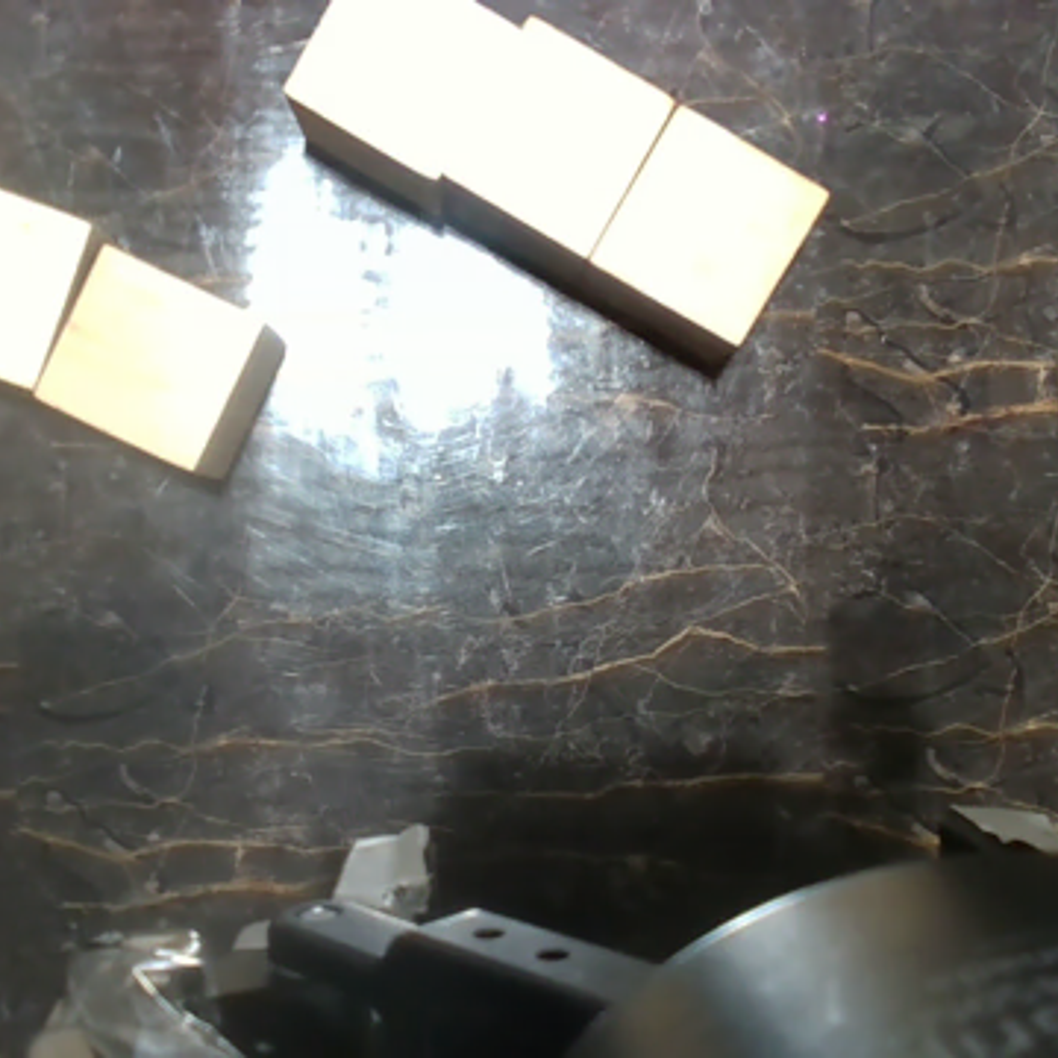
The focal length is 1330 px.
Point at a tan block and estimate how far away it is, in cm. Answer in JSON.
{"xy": [166, 362], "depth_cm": 37.7}
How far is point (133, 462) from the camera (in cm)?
42.5
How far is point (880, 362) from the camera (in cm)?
42.3
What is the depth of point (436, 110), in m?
0.375
